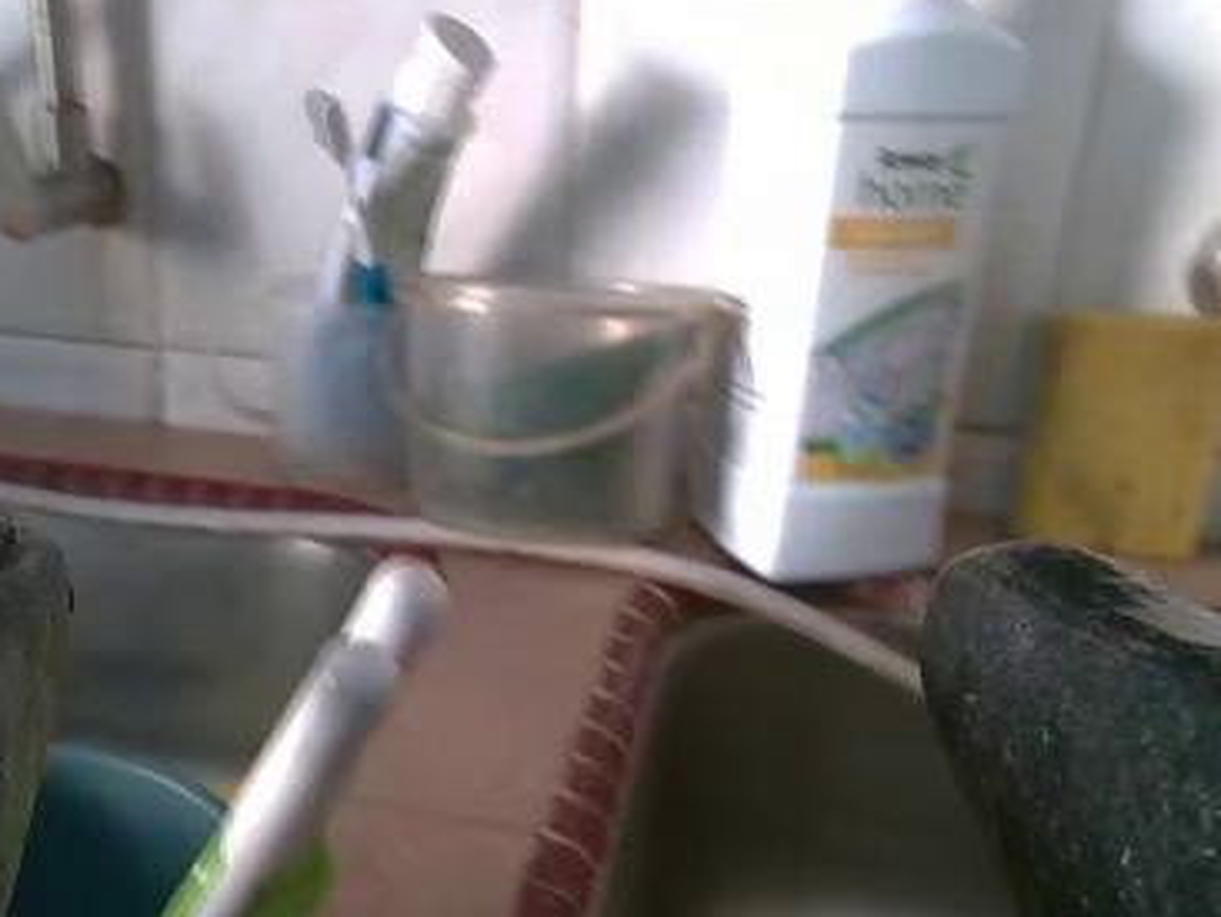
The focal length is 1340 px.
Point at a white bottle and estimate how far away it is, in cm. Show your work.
Location: (869, 118)
Edges: (722, 216), (975, 260)
Size in pixels = √((975 − 722)² + (260 − 216)²) = 257 px
Physical size ≈ 8.9 cm
Depth = focal length × physical size / size in pixels = 1340 × 8.9 / 257 = 46.4 cm
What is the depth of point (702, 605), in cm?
48.1
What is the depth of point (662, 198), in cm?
54.8
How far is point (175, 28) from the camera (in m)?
0.579
